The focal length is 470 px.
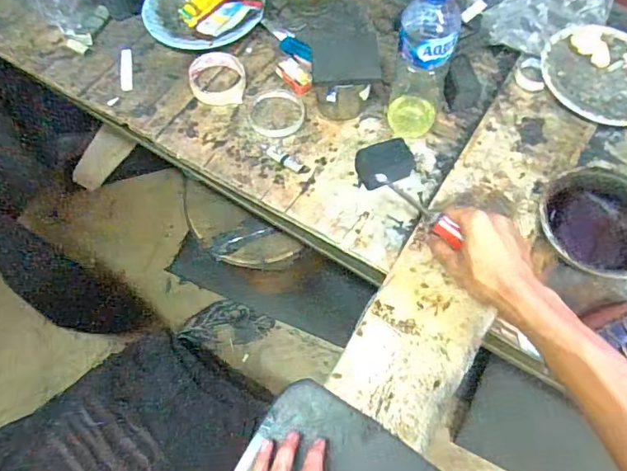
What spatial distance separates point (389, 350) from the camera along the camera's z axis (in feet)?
1.715

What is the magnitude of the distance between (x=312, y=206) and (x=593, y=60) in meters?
0.457

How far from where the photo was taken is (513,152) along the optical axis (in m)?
0.628

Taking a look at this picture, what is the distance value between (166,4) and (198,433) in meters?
0.706

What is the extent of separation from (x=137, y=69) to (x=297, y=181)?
332mm

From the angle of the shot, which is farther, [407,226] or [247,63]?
[247,63]

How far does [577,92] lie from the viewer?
0.665m

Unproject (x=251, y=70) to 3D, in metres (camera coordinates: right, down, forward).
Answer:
(-0.097, -0.256, 0.727)

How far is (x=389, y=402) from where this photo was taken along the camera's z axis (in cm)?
50.0

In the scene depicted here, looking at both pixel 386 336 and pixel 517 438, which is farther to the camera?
pixel 517 438

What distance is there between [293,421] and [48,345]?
127.7 centimetres

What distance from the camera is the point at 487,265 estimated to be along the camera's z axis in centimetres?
46.0

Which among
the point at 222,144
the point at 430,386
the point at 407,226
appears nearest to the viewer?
the point at 430,386

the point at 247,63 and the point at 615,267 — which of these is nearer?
the point at 615,267

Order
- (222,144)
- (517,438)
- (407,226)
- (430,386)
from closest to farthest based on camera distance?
(430,386) < (407,226) < (222,144) < (517,438)

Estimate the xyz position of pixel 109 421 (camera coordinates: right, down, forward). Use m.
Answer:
(-0.310, 0.281, 0.703)

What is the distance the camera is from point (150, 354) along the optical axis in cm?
75.1

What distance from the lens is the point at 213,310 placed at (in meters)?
1.388

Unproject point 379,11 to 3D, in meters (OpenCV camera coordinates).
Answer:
(0.111, -0.375, 0.790)

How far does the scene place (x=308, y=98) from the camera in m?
0.697

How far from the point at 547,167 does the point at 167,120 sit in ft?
1.753

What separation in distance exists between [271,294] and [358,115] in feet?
2.739

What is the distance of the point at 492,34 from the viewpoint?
66.4 centimetres
